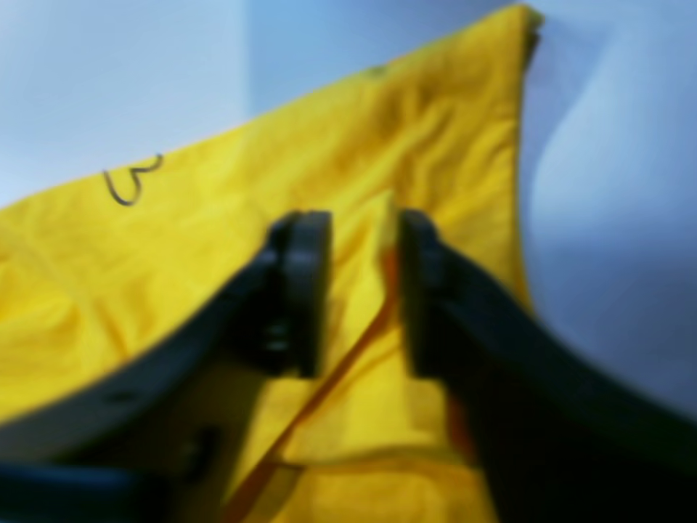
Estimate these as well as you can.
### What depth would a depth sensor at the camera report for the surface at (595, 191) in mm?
155 millimetres

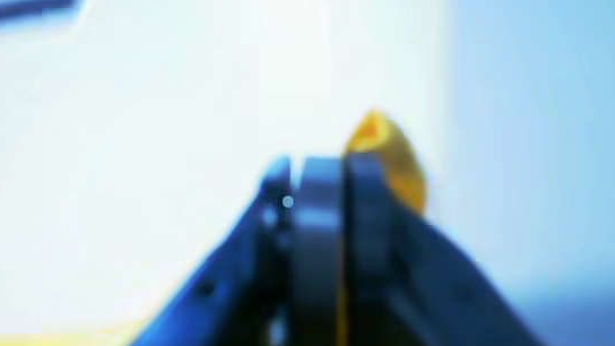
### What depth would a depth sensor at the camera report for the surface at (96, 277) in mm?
375 millimetres

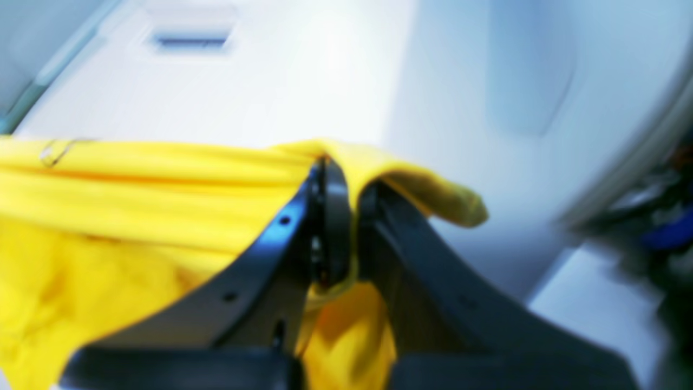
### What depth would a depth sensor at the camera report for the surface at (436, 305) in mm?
57 millimetres

